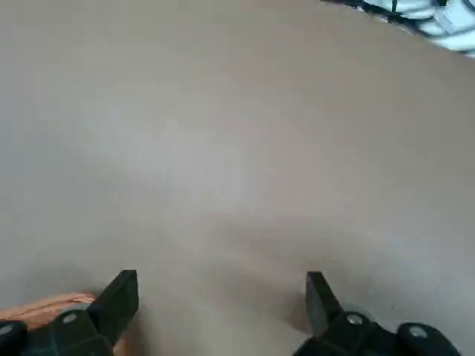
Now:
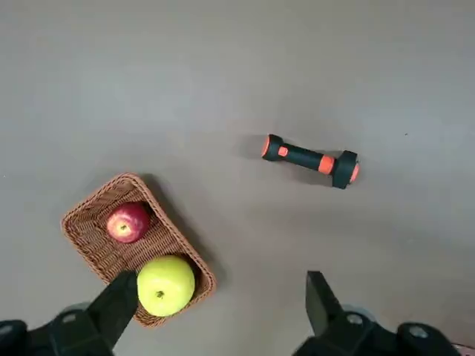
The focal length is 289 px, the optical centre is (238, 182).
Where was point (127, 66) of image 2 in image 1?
[165, 123]
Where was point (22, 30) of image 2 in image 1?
[42, 36]
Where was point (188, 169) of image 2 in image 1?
[202, 311]
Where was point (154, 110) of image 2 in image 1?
[181, 200]
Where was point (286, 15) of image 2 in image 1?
[429, 124]
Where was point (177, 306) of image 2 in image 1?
out of view
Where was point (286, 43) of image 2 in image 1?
[420, 164]
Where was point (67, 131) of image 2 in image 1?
[41, 188]
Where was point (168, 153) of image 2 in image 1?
[179, 275]
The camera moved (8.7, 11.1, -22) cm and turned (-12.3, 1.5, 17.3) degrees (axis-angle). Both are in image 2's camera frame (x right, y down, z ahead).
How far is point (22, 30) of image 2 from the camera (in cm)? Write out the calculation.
In image 1: (42, 36)
Lens distortion: small
Corrected for the turn = (42, 36) rotated by (12.3, -1.5, -17.3) degrees = (-44, 25)
Disparity in x = -44 - 22 = -66 px
Pixels from centre = -44 - 238 = -282 px
Depth = (focal length * move right - pixels from centre * move ahead) / disparity = (289 * 8.7 - (-282) * (-22)) / (-66) = (2514.3 - 6204) / (-66) = -3689.7 / (-66) = 55.9 cm
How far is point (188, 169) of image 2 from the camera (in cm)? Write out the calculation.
In image 1: (202, 311)
Lens distortion: small
Corrected for the turn = (202, 311) rotated by (12.3, -1.5, -17.3) degrees = (226, 249)
Disparity in y = 249 - 169 = 80 px
Pixels from centre = 249 - 182 = 67 px
Depth = (focal length * move down - pixels from centre * move ahead) / disparity = (289 * 11.1 - 67 * (-22)) / 80 = (3207.9 - (-1474)) / 80 = 4681.9 / 80 = 58.5 cm
